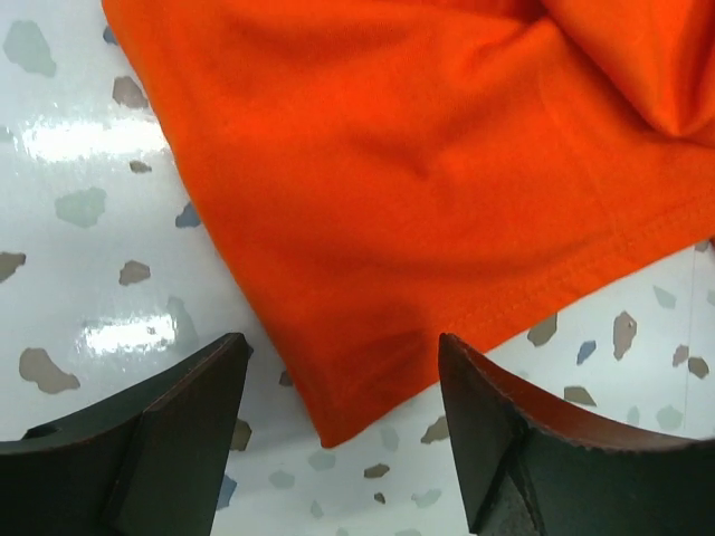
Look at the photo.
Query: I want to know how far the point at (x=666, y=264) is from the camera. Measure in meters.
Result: 0.183 m
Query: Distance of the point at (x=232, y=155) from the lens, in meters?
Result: 0.133 m
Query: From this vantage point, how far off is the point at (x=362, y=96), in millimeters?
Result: 138 mm
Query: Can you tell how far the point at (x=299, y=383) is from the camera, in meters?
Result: 0.154 m
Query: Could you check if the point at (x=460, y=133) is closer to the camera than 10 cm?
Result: nope
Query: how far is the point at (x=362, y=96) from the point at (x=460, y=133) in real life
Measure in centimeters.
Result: 3.6 cm
